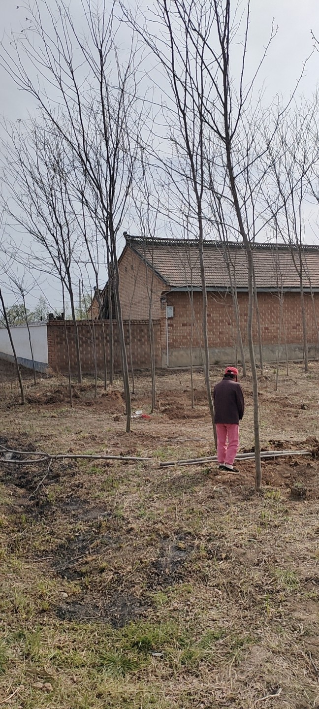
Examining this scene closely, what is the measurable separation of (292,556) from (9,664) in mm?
2046

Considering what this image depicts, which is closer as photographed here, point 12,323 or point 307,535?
point 307,535

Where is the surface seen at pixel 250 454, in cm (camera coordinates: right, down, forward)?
(112, 123, 623)

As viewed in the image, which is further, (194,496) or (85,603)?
(194,496)

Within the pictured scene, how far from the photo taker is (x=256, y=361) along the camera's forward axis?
20.3 meters

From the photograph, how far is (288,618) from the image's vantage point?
9.93 feet

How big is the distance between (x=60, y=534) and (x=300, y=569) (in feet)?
7.18

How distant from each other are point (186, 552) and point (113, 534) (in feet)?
2.56

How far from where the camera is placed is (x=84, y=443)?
777cm

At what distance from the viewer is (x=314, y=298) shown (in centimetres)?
2275

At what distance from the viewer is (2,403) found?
12.4 m

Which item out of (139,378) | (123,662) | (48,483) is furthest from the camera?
(139,378)

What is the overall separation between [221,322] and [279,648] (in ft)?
57.3

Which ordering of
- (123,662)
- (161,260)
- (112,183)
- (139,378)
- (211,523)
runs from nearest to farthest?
(123,662) < (211,523) < (112,183) < (139,378) < (161,260)

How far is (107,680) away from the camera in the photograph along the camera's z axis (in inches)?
105

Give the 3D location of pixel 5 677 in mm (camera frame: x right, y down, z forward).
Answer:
(-831, 1737, 2725)

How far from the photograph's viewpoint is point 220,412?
5.74m

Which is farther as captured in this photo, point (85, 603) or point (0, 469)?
point (0, 469)

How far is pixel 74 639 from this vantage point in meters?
3.07

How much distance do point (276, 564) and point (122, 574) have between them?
1.13 m

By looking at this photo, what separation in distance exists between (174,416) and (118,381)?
5768mm

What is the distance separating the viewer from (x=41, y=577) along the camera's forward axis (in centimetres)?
388

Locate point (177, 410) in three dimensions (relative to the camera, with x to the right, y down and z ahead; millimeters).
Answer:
(384, 1174, 10539)
